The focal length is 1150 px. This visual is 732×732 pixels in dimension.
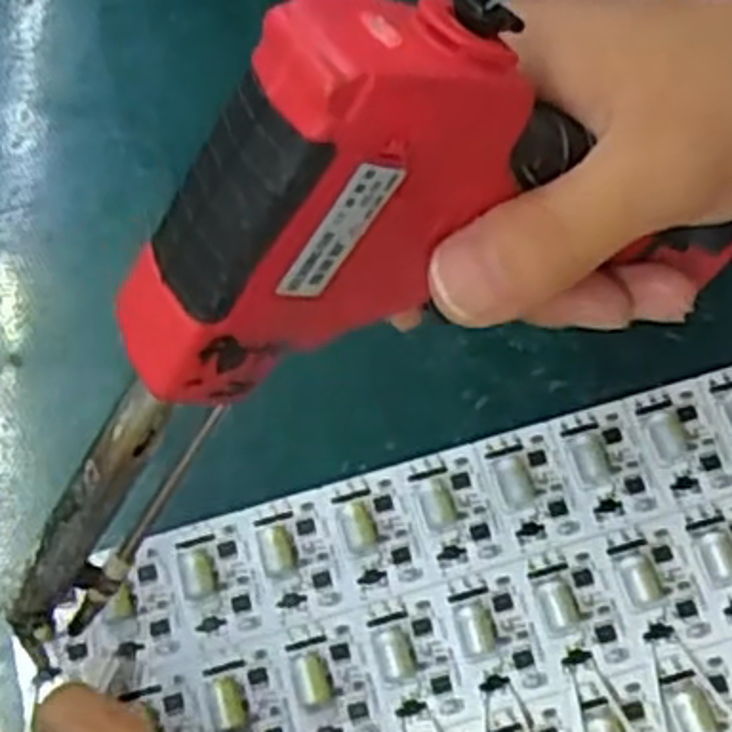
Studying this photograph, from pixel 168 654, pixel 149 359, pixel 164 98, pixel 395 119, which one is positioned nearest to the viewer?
pixel 395 119

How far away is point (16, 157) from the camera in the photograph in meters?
0.37

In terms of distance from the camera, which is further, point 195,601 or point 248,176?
point 195,601

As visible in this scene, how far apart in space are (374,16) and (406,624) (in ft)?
0.56

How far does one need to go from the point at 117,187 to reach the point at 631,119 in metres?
0.19

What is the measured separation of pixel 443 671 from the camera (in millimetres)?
308

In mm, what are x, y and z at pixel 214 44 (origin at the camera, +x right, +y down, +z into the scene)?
(-52, -110, 388)

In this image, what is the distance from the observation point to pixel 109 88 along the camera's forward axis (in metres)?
0.38

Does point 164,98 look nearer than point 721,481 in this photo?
No

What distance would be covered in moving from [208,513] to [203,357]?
0.11 m

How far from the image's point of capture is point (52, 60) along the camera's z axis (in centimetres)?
38.3

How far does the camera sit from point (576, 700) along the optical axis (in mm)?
304

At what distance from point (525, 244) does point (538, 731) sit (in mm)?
139

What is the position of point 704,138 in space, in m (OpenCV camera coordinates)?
(0.068, -0.046, 0.231)

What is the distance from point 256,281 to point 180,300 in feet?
0.05

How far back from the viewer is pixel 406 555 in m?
0.32

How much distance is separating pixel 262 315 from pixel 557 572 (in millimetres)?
137

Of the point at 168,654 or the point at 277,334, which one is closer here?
the point at 277,334

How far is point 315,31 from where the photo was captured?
0.642 feet

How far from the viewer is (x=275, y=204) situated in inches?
7.99

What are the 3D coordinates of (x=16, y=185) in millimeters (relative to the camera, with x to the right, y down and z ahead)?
(-113, -58, 366)

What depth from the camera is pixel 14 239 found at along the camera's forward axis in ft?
1.17

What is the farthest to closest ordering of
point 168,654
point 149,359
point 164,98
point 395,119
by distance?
point 164,98 > point 168,654 > point 149,359 > point 395,119
